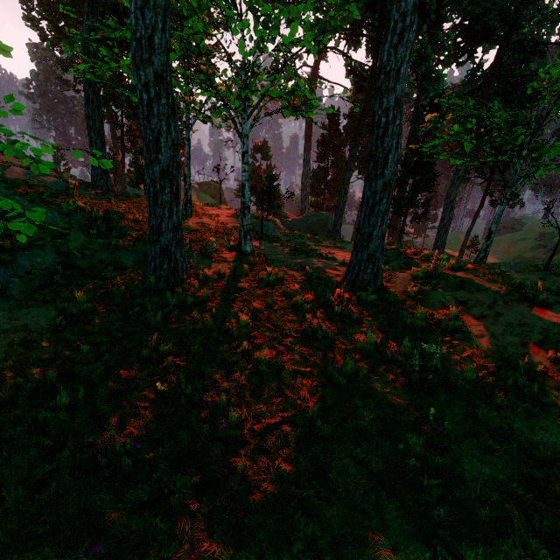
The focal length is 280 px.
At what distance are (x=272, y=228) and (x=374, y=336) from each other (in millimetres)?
17955

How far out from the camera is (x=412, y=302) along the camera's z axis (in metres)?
8.41

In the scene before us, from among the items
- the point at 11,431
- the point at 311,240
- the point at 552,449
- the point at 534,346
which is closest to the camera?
the point at 11,431

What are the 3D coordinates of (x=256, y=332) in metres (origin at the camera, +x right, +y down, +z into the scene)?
(-0.52, 1.18, 6.34)

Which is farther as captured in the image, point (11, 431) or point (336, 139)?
point (336, 139)

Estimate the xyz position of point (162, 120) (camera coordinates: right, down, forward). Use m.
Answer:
(-2.93, -3.98, 6.98)

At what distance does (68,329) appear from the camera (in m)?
6.02

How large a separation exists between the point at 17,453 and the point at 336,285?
807cm

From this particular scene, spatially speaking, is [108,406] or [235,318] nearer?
[108,406]

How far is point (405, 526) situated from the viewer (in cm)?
304

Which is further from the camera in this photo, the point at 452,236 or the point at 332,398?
the point at 452,236

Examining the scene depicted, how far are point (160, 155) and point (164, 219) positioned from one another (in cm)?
165

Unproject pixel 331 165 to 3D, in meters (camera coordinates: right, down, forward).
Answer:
(8.73, -19.47, 47.75)

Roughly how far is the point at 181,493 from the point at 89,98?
20.5 metres

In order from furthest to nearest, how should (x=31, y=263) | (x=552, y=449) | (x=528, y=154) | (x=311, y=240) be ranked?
(x=311, y=240) > (x=528, y=154) > (x=31, y=263) > (x=552, y=449)

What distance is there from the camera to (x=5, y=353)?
5.23 m

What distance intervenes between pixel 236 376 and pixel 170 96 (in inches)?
272

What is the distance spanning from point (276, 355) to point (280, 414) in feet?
4.98

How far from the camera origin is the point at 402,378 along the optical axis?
524 cm

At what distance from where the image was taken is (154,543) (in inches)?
107

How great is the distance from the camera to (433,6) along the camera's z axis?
27469mm

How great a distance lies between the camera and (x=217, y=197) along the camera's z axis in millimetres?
66125

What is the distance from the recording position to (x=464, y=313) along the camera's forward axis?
7824mm
